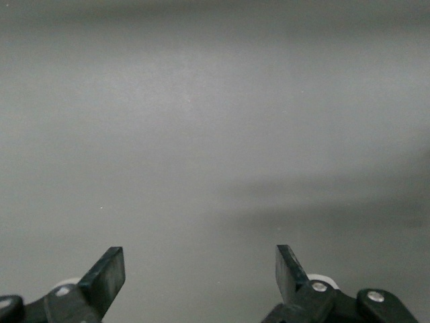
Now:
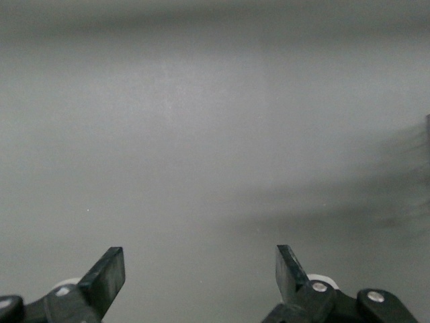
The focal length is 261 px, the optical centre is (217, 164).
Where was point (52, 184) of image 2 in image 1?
[63, 181]
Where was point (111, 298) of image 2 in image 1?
on the gripper
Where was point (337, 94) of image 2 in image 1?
[366, 88]
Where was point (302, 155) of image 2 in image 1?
[327, 152]
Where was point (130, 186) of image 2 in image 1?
[146, 183]
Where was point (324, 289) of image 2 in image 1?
on the gripper
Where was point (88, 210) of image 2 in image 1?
[102, 208]
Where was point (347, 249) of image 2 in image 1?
[371, 249]
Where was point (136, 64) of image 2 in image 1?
[153, 54]
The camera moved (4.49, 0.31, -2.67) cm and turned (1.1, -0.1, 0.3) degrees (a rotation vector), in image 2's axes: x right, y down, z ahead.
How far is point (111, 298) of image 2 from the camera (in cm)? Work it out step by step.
In image 1: it moves with the camera, so can't triangulate
Depth by eye ≈ 13.0 cm
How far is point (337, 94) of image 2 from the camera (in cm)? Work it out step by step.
In image 1: (366, 88)
Lens distortion: small
Corrected for the turn = (366, 88) rotated by (-1.1, 0.1, -0.3) degrees = (365, 93)
Parallax in x = 365 − 337 = 28 px
Pixels from centre = 365 − 217 = 148 px
Depth = (focal length × move right − pixels from centre × move ahead) ÷ parallax = (261 × 4.49 − 148 × (-2.67)) ÷ 28 = (1171.89 − (-395.16)) ÷ 28 = 1567.05 ÷ 28 = 56.0 cm
